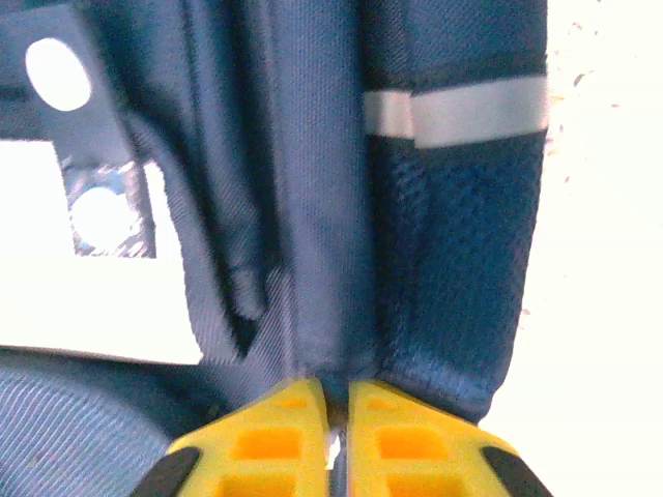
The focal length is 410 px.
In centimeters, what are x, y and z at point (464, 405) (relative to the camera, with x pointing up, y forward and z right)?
(-3.7, 9.7, 3.1)

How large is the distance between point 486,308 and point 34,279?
0.118 meters

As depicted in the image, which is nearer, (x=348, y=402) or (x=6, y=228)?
(x=348, y=402)

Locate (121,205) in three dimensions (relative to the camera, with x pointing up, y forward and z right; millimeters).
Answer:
(12, 99, -52)

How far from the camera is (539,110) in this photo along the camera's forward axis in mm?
78

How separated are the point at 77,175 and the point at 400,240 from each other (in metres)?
0.082

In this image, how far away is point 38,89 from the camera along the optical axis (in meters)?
0.090

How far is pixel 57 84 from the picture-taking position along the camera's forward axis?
89 millimetres

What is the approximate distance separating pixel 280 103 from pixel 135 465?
0.103m

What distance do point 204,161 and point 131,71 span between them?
0.084ft

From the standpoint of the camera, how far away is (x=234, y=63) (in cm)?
9.3

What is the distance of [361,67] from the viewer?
93mm

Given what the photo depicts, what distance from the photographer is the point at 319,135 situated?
9.1 centimetres

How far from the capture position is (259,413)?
2.94 inches

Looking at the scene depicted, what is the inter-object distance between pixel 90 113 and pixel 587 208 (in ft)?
0.430

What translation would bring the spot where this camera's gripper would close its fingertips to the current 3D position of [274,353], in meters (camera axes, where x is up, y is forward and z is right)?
(0.006, 0.021, -0.018)

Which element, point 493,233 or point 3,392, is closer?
point 493,233

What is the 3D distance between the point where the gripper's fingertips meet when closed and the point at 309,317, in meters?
0.022

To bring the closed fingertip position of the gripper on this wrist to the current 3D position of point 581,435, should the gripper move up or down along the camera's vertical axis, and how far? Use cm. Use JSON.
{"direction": "down", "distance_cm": 2.7}

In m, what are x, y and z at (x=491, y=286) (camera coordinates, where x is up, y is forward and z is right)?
(-0.007, 0.089, 0.035)

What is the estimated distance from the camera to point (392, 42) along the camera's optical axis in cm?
9.1

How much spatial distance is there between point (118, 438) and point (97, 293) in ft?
0.130

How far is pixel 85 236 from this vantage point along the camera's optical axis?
0.104 meters

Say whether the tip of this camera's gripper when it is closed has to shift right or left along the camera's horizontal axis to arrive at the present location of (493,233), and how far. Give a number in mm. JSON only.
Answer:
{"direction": "right", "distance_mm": 32}

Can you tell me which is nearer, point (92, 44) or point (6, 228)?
point (92, 44)
